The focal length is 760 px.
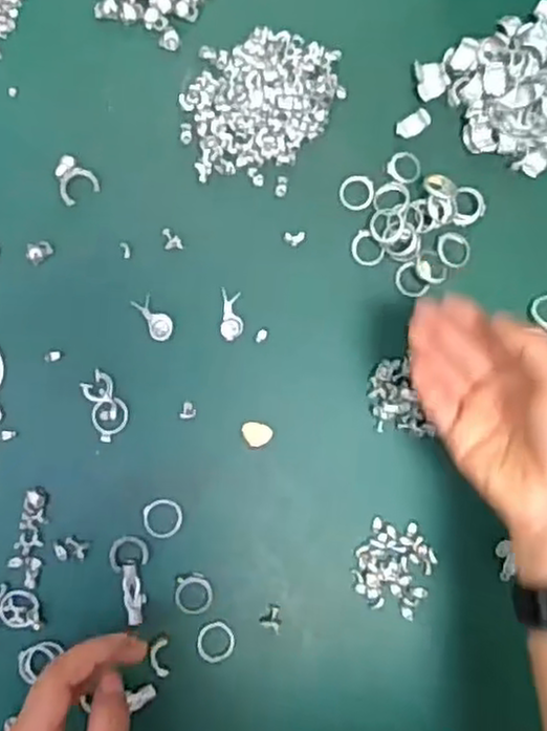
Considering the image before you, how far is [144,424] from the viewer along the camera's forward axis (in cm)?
44.4

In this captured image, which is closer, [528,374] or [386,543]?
[528,374]

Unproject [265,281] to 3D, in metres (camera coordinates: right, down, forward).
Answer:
(-0.005, -0.051, 0.460)

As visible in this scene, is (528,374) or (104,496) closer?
(528,374)

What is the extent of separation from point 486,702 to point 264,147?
1.165 ft

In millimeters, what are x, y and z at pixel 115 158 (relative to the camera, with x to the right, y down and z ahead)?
(-95, -124, 451)

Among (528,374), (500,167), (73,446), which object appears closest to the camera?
(528,374)

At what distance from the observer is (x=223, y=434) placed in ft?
1.486

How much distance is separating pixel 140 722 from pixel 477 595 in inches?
8.22

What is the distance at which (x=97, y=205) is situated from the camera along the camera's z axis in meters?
0.448

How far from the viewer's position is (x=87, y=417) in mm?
439

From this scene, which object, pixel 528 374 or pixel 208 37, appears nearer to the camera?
pixel 528 374

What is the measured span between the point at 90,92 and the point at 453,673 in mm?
410

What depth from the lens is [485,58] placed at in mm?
478

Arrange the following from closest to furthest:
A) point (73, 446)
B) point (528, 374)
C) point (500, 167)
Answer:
point (528, 374) < point (73, 446) < point (500, 167)

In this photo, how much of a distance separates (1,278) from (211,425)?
5.96 inches

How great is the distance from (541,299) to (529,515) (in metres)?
0.167

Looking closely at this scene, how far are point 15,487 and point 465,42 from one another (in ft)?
1.269

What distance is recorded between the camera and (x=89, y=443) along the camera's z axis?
0.439m

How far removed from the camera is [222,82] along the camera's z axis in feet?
1.505

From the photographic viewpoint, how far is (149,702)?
1.407 ft

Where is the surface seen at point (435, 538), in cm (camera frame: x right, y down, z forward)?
(9.5, 10.2, 46.0)

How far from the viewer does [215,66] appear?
462mm
